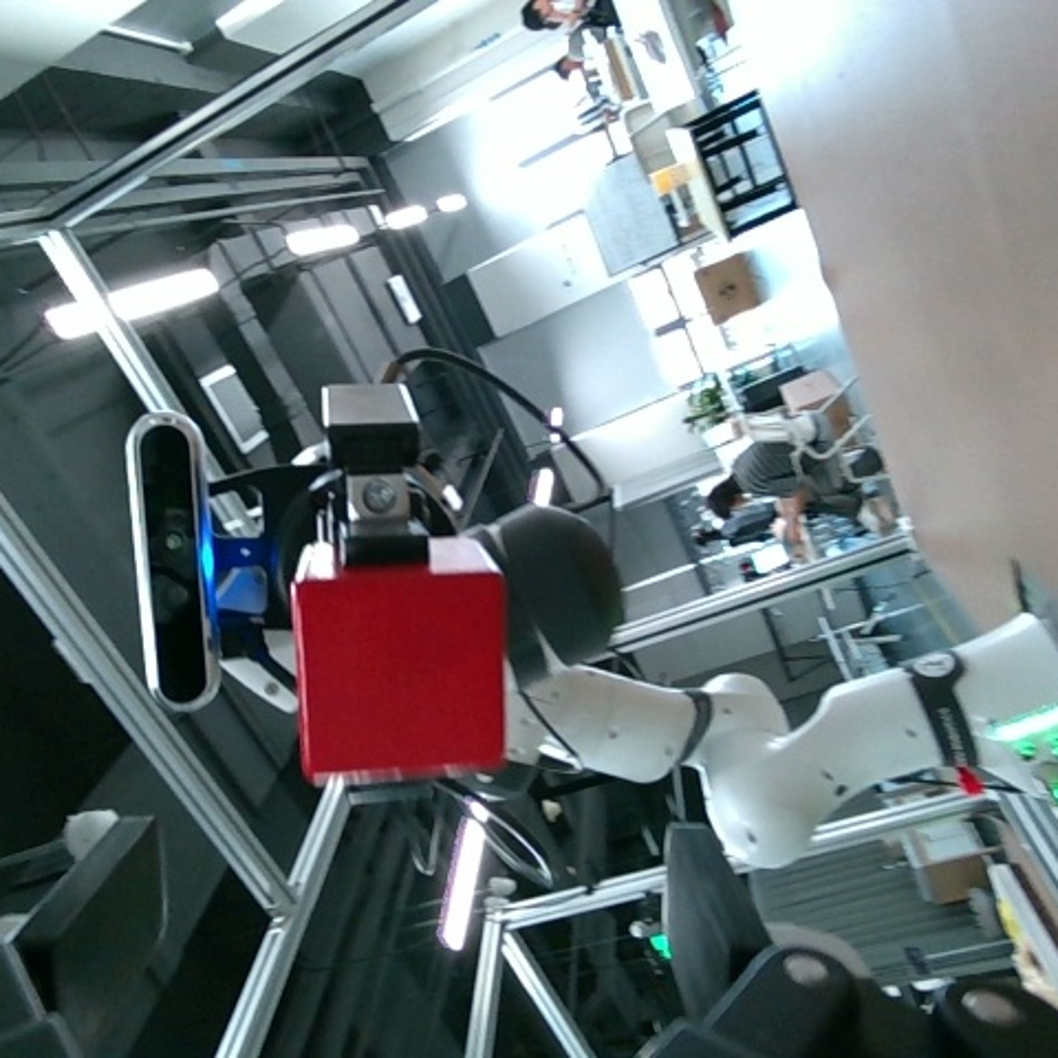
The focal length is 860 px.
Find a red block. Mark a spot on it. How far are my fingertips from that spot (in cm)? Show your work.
Where the fingertips would meet: pixel (423, 843), depth ≈ 16.4 cm
Red block: pixel (397, 640), depth ≈ 19.7 cm
Ahead = object depth - fingertip depth = 19.7 - 16.4 = 3.3 cm
Right of the fingertips ≈ -0.8 cm
Down from the fingertips ≈ -3.5 cm
Distance = √(ahead² + right² + down²) = √(3.3² + (-0.8)² + (-3.5)²) = 4.9 cm
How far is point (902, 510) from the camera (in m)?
1.452
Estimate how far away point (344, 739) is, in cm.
19.8
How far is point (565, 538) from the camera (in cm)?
45.3
